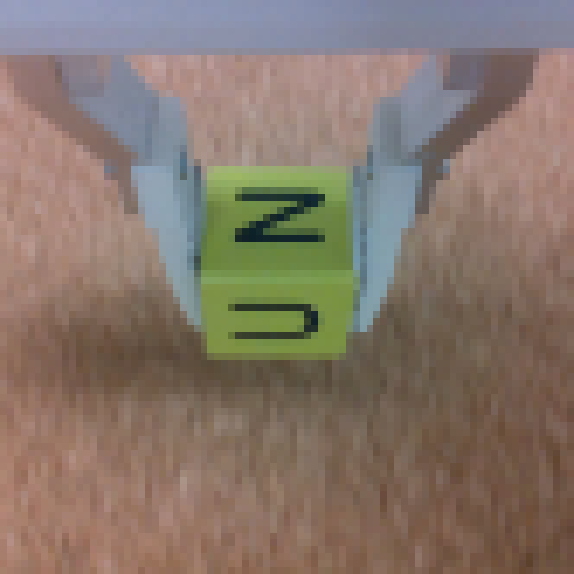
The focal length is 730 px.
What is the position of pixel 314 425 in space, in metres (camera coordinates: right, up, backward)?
(0.007, -0.035, -0.181)

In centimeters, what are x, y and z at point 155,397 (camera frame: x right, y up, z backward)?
(-3.3, -2.8, -18.4)

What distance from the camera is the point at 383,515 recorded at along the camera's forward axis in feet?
0.555

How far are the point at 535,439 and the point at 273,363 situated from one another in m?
0.068

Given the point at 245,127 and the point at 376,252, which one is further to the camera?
the point at 245,127

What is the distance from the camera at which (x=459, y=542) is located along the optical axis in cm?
16.6

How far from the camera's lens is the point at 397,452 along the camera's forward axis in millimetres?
178

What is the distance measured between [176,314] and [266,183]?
0.045 meters

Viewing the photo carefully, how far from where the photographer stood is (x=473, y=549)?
16.5 centimetres

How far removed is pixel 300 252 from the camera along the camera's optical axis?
0.168 m

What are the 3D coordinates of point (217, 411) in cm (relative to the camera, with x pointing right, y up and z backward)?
(-1.7, -3.1, -18.2)

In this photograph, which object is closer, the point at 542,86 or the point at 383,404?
the point at 383,404

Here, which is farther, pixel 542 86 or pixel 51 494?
pixel 542 86

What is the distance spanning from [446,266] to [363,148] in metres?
0.050

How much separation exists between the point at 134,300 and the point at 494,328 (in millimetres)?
98

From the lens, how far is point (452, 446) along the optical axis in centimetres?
17.9

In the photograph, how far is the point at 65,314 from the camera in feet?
0.643

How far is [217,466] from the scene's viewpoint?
0.572 ft

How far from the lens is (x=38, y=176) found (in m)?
0.223

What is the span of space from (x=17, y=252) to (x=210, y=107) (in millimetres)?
80

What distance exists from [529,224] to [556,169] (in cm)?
2.6
